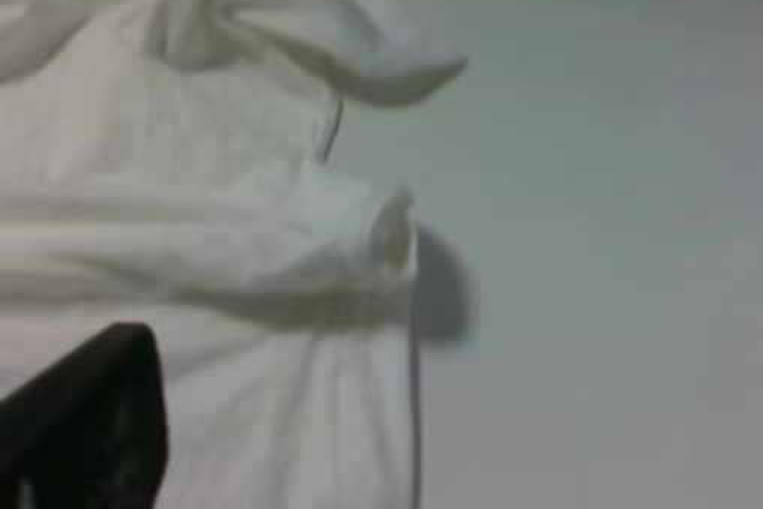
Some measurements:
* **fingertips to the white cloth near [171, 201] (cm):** 38
